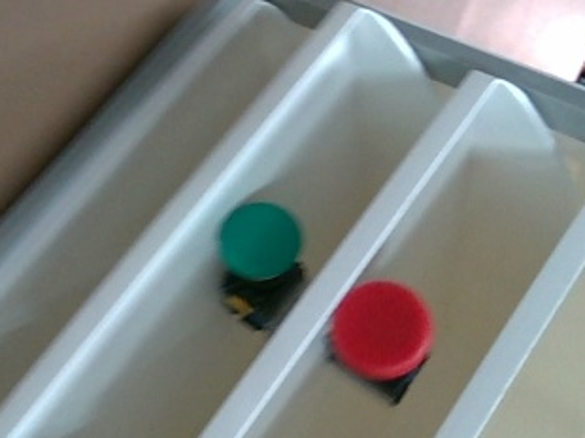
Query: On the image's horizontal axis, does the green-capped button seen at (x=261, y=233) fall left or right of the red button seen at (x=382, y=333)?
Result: left
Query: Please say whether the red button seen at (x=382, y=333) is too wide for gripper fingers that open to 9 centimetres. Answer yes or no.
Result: no
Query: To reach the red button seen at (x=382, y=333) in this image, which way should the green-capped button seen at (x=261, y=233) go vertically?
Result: down
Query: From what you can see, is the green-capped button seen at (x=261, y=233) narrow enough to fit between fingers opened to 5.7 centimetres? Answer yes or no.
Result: yes
